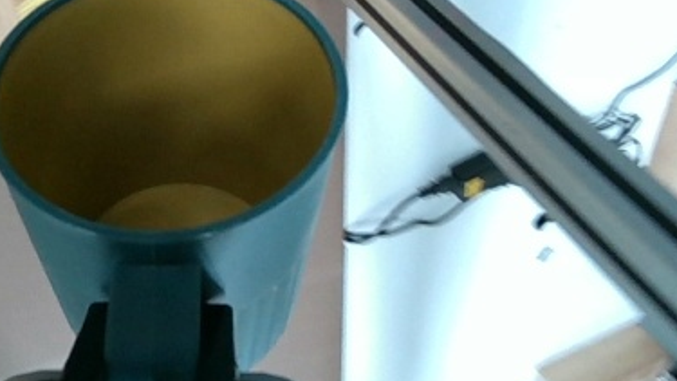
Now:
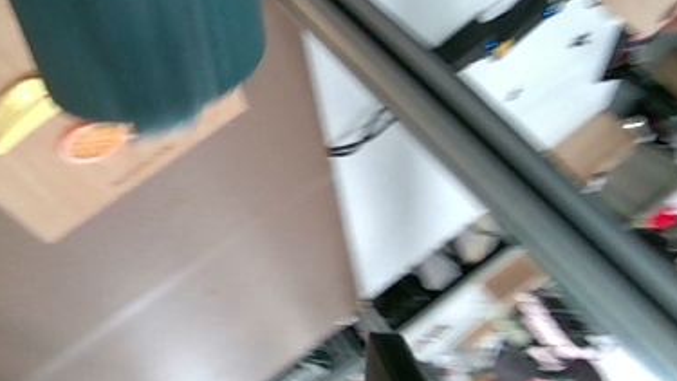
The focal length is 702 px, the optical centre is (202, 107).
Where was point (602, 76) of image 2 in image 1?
hidden
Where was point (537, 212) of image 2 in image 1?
[580, 167]
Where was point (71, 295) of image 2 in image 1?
[36, 295]
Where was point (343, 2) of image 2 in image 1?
out of view
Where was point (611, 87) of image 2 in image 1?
hidden
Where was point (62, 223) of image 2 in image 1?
hidden
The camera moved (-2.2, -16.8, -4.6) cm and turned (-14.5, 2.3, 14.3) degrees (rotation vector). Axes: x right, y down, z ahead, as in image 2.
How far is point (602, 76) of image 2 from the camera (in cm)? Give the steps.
Same point in image 1: hidden, so can't triangulate
Estimated depth ≈ 140.1 cm
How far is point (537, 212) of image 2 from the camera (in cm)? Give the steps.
Same point in image 1: (580, 167)
Lens distortion: small
Without the rotation = (580, 167) rotated by (14.5, -2.3, -14.3) degrees = (535, -103)
Shift in y = -103 - 212 = -315 px
Pixels from centre = -103 - 107 = -210 px
Depth = (focal length × move down - pixels from centre × move ahead) / shift = (702 × (-16.8) - (-210) × (-4.6)) / (-315) = (-11793.6 - 966) / (-315) = -12759.6 / (-315) = 40.5 cm
